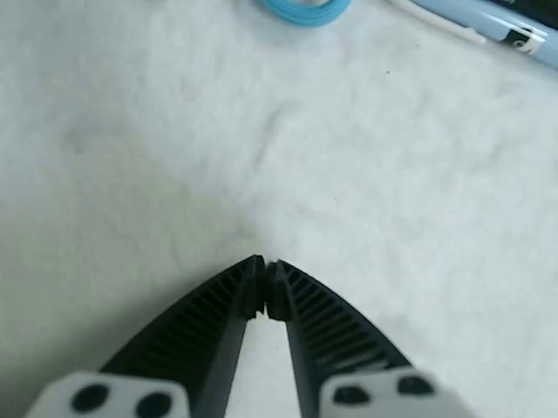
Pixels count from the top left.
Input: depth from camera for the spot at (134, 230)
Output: 13.4 cm
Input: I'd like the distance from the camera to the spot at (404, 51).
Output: 15.2 cm
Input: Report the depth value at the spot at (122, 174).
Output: 13.5 cm
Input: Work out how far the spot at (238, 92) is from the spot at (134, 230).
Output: 6.1 cm
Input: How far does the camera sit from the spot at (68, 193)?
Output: 13.3 cm
